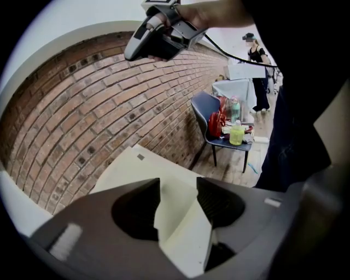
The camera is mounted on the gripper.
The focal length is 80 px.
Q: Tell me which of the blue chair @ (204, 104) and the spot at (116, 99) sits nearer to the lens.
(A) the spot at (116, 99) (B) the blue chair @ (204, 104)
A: A
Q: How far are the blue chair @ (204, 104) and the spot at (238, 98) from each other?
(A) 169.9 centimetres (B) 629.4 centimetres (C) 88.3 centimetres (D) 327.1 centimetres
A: C
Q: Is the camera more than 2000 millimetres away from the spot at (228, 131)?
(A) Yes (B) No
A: B
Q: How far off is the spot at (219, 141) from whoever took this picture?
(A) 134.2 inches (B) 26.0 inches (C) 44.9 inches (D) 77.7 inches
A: B
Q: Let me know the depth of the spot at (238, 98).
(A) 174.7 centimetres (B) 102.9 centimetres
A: B
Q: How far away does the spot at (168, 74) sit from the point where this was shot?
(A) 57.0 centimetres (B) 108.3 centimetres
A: A
